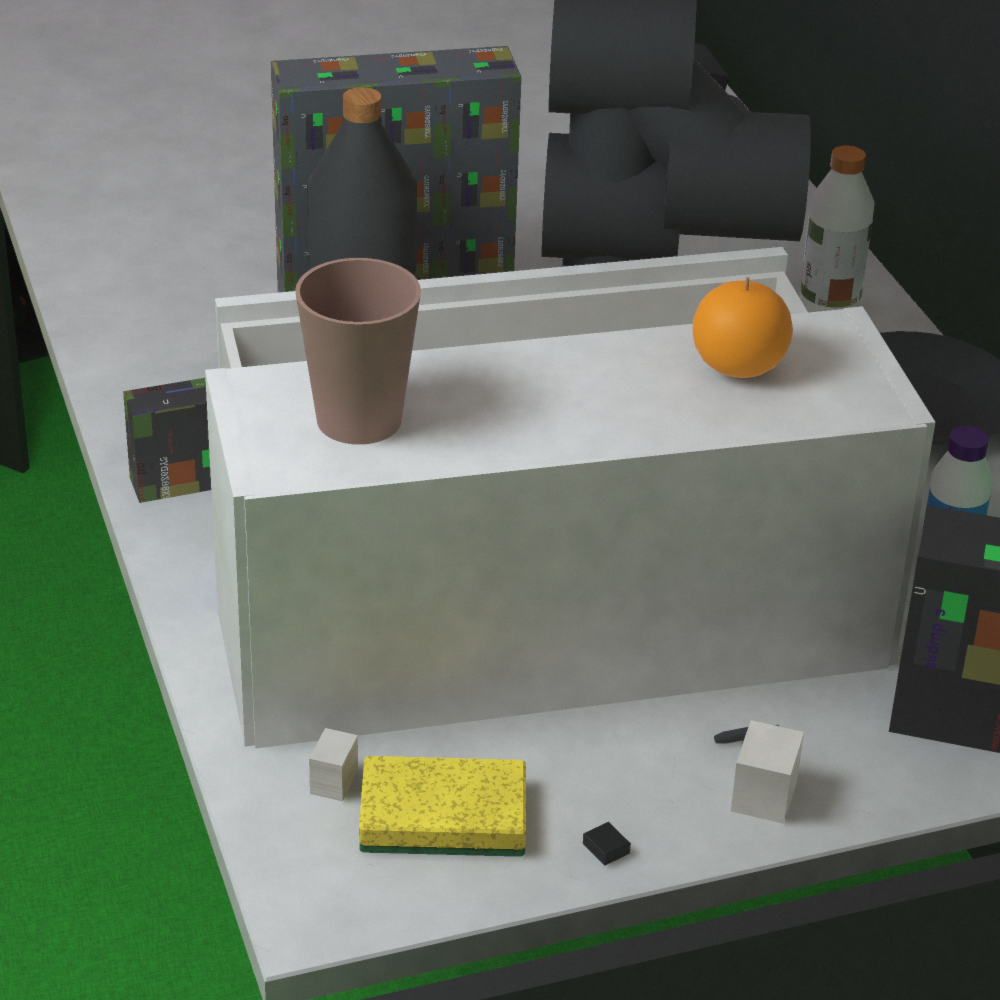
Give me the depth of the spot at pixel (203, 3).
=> 276 cm.
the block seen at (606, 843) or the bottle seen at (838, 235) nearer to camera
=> The block.
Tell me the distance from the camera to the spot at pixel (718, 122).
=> 195 cm.
